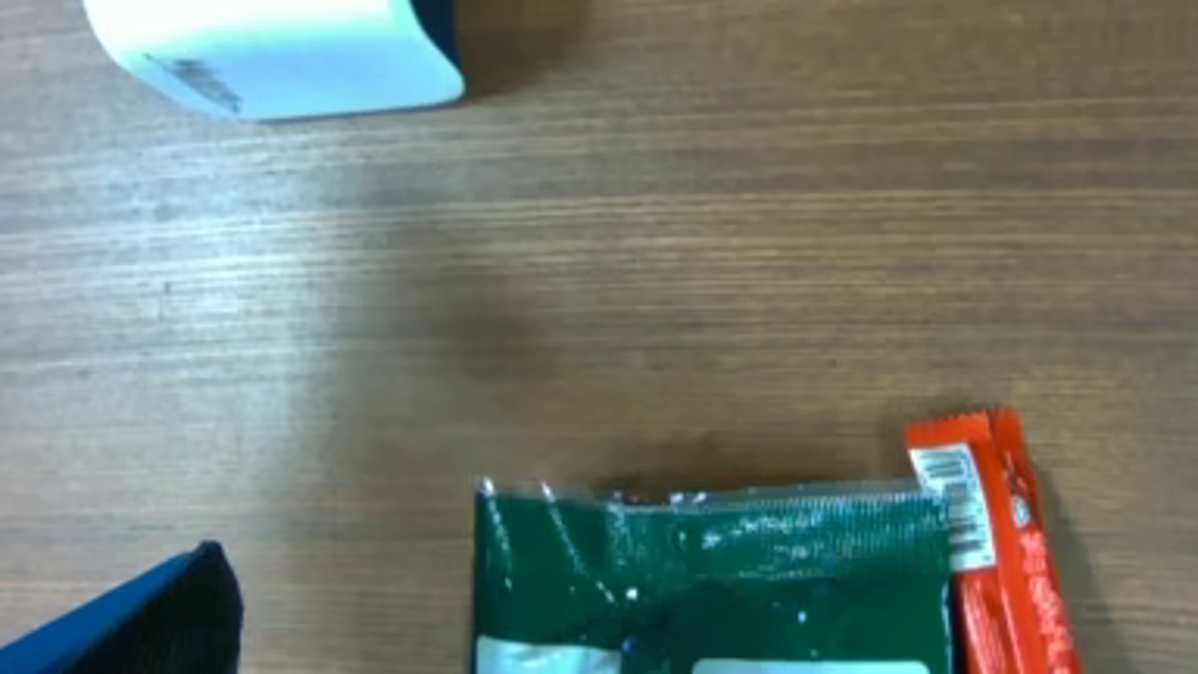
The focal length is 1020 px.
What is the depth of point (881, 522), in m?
0.257
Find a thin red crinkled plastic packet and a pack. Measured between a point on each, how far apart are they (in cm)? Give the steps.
Thin red crinkled plastic packet: pixel (968, 450), depth ≈ 27.0 cm
Pack: pixel (712, 628), depth ≈ 26.1 cm
Offset in the image plane ≈ 8.1 cm
Depth offset = 27.0 - 26.1 = 0.9 cm
Distance = √(offset in the image plane² + depth offset²) = √(8.1² + 0.9²) = 8.1 cm
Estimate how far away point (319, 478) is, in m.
0.306
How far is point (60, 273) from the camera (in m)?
0.324
